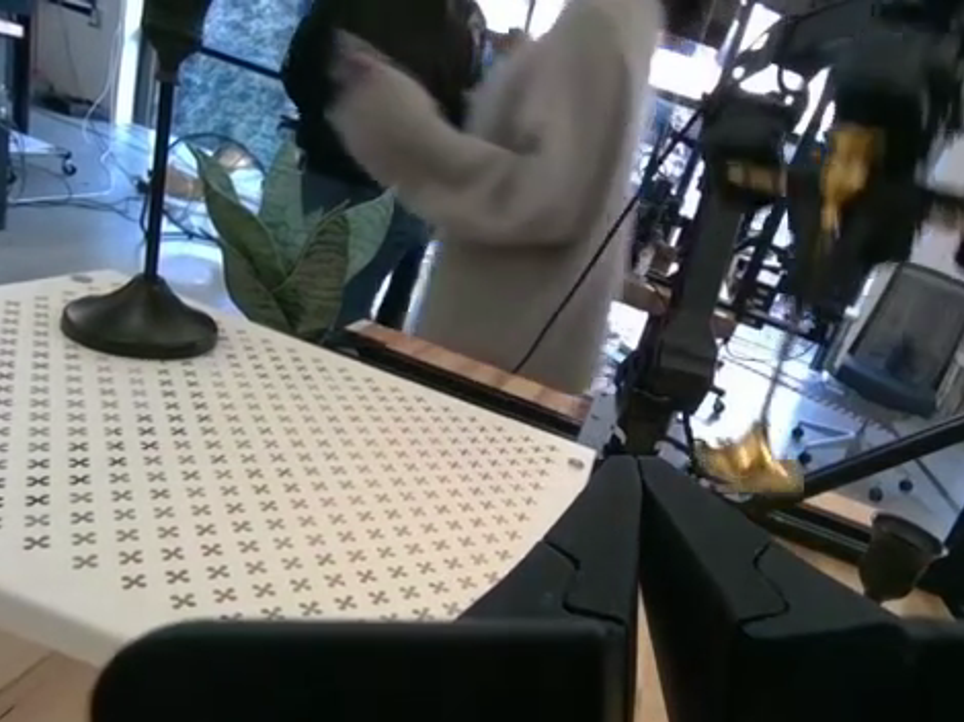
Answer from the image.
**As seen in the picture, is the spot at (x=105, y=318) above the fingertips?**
Yes.

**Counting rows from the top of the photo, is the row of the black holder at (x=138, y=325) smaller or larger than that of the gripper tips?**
Smaller.

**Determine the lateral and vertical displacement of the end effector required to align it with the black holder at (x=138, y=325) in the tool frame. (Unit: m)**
Left by 0.228 metres, down by 0.032 metres.

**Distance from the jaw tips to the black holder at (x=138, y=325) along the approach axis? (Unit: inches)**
Roughly 8.5 inches.

